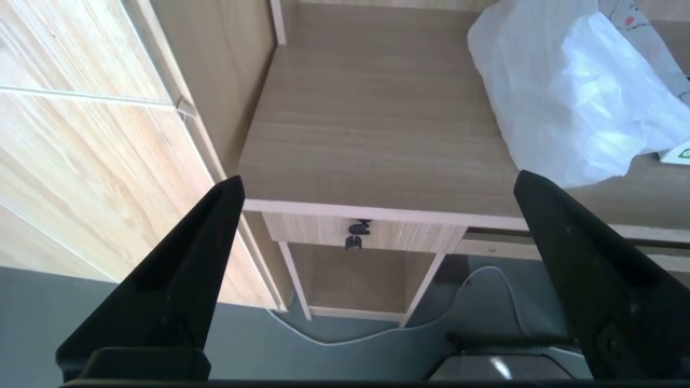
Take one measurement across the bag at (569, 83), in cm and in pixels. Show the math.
True span ≈ 17.2 cm
Endpoints: (498, 123), (633, 48)
Apparent span = sqrt((633 - 498)^2 + (123 - 48)^2) = 154 px
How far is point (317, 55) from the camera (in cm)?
61.5
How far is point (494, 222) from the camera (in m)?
0.450
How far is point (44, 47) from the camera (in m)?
0.335
